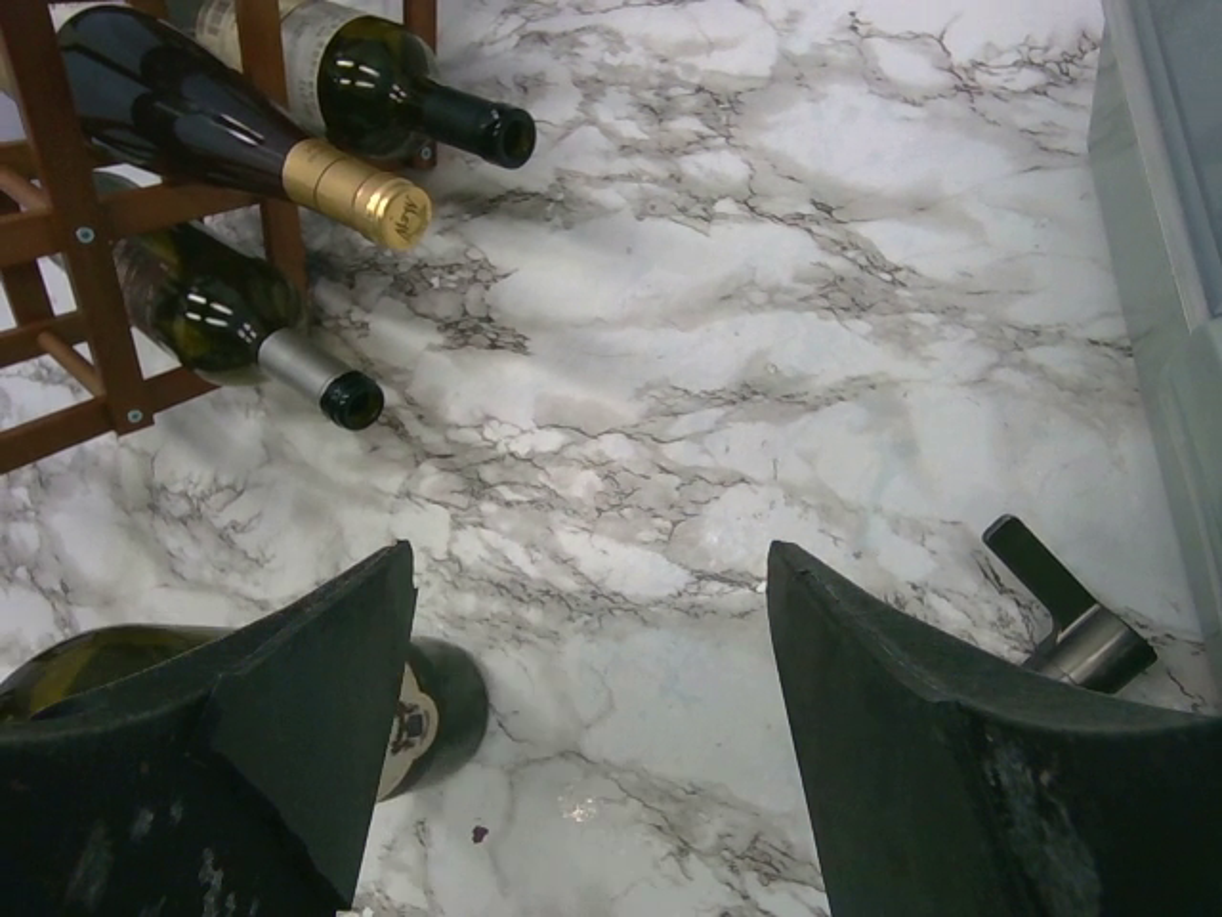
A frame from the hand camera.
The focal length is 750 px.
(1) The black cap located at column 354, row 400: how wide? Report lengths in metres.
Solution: 0.027m
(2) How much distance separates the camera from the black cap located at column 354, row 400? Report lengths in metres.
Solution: 0.362m
